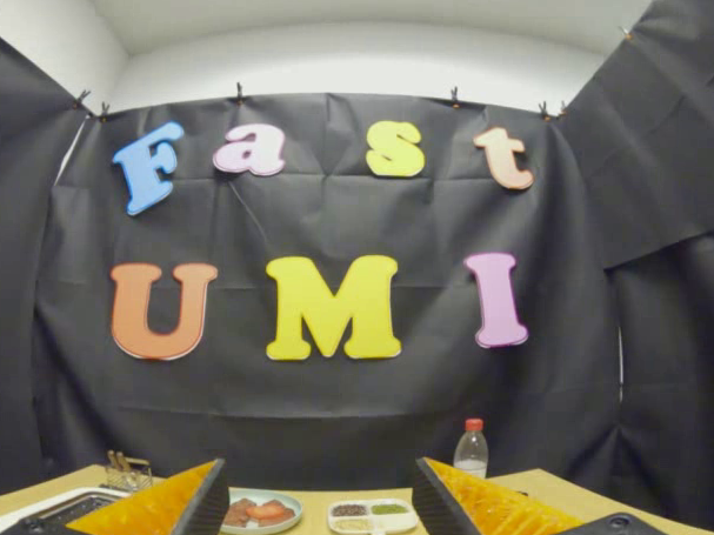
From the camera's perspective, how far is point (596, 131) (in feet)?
3.473

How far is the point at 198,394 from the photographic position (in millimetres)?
879

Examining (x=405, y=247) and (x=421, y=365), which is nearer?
(x=421, y=365)

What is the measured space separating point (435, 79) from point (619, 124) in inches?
30.32

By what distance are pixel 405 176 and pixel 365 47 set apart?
877 mm

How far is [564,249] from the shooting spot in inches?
43.59

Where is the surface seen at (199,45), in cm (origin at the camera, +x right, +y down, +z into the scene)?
(-76.9, -133.5, 148.5)

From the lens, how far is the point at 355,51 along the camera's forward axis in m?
1.442

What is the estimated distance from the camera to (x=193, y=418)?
85.1 centimetres

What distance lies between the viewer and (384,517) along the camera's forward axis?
1.792 feet

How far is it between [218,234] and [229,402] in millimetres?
549

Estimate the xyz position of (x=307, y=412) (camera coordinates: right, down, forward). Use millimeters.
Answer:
(-124, 425, 903)

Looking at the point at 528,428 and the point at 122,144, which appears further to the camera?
the point at 122,144

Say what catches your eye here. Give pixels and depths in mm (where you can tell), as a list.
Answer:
- red cap (474,426): 603 mm
- toaster (57,507)
- wire rack (128,472)

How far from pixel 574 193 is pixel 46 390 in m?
1.838

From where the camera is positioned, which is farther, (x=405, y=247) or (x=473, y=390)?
(x=405, y=247)

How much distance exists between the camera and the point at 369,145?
3.972ft

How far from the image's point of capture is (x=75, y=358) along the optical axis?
802 millimetres
